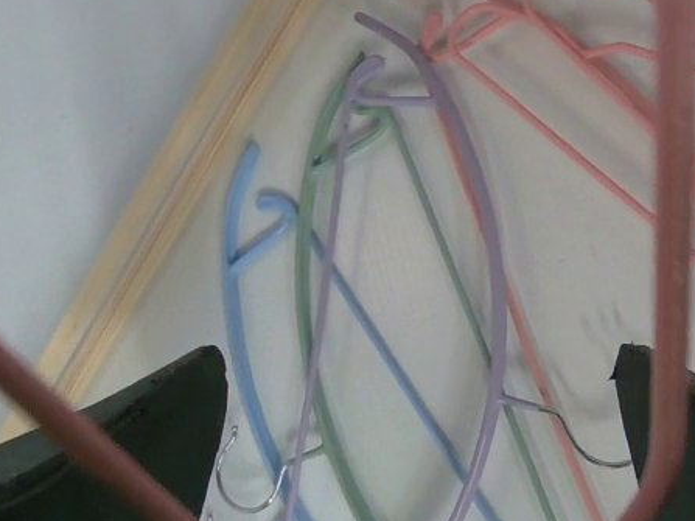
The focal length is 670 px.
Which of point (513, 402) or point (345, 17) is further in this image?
point (345, 17)

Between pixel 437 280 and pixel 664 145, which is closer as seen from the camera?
pixel 664 145

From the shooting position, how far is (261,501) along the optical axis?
17.23 inches

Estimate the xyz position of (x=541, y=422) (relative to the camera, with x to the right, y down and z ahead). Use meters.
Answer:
(0.106, 0.089, 0.353)

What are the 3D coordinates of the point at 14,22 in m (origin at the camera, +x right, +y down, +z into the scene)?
(-0.272, -0.196, 0.592)

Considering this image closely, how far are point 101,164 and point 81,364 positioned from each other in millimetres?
151

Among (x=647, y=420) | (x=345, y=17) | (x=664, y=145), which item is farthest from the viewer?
(x=345, y=17)

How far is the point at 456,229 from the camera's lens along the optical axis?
0.39 metres

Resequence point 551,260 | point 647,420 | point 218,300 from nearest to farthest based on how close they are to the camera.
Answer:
point 647,420 → point 551,260 → point 218,300

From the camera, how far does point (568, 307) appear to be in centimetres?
35.0

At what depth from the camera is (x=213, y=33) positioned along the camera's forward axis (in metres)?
0.49

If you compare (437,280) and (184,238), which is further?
(184,238)

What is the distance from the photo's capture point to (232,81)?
432 millimetres

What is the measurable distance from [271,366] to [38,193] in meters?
0.26

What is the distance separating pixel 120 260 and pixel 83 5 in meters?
0.23

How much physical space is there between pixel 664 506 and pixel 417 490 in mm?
287

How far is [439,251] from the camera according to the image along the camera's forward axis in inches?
15.36

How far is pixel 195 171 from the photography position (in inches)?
18.15

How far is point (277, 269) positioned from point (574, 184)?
0.20 m

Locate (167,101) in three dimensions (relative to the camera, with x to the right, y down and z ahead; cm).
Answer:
(-12.8, -11.4, 50.3)

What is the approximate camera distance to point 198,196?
0.48m

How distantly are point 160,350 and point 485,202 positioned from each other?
258 millimetres

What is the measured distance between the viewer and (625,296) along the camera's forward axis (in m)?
0.34
